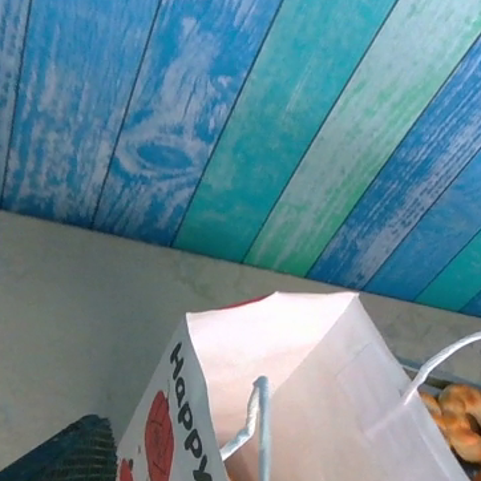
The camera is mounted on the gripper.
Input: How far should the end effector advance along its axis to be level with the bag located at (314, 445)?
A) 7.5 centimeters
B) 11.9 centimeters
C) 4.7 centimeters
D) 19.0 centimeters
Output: D)
